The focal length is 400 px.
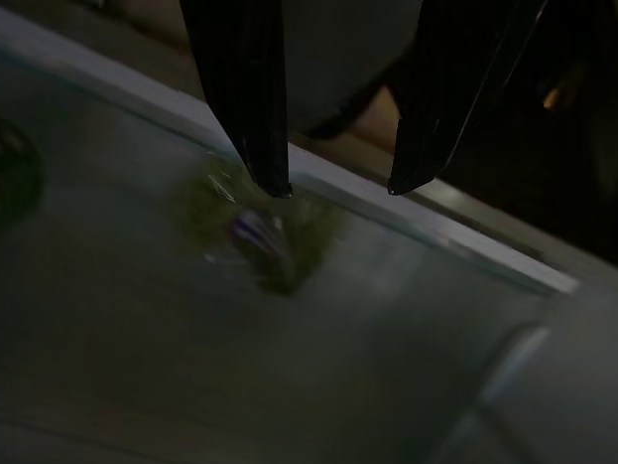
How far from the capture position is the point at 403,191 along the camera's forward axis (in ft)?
0.354

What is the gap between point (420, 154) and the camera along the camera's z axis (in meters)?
0.089

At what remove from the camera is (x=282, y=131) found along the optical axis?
0.288ft

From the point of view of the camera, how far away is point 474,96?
0.074 meters

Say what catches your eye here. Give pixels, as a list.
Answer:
- greens (272, 236)

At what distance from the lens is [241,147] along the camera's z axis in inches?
3.60

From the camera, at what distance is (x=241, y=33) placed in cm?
6.5
